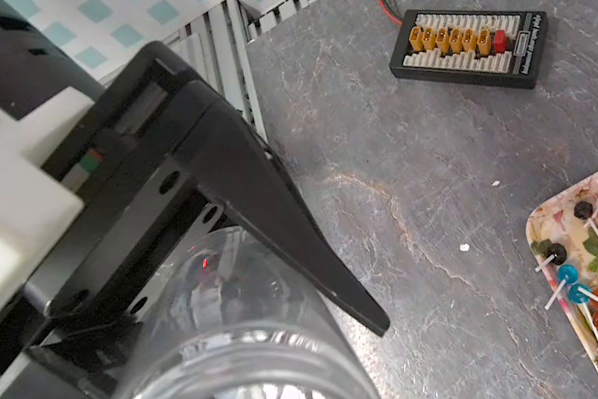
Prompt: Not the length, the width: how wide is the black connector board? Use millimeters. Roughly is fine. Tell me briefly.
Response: About 72 mm, judging by the image.

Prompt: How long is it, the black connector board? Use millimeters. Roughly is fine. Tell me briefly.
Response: Maybe 142 mm.

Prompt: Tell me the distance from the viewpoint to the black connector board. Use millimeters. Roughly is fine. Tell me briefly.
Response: The camera is 490 mm from the black connector board.

